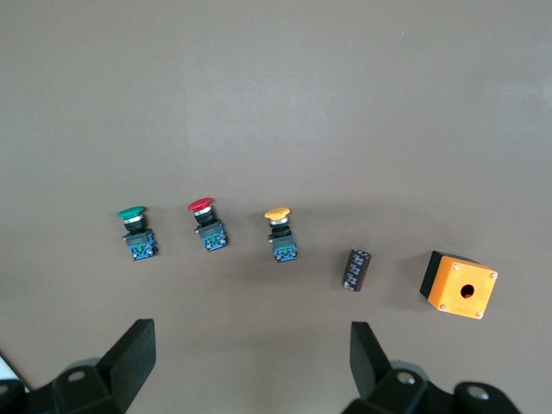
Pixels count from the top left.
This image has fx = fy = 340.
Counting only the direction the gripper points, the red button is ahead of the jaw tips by 34.0 cm.
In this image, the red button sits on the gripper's left.
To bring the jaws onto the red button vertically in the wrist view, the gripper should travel 2.9 cm up.
